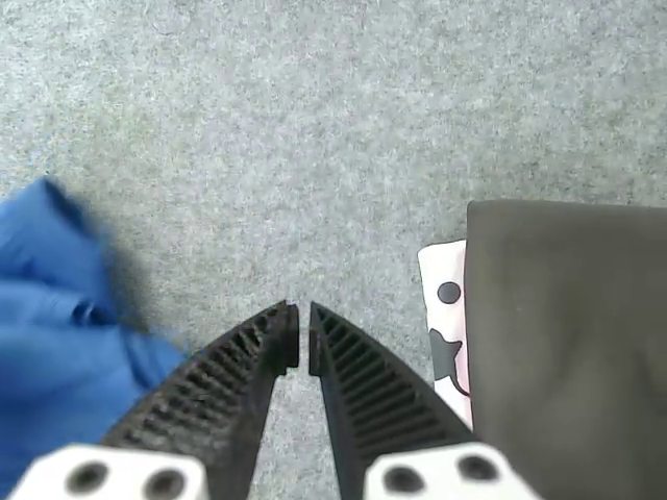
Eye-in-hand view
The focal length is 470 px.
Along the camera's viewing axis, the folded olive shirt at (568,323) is 18cm out.
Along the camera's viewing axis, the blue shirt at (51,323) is 23cm out.
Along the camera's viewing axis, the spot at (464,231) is 22cm out.
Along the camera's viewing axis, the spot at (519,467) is 16cm out.
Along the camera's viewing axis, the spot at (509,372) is 17cm out.
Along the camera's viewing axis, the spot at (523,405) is 17cm out.
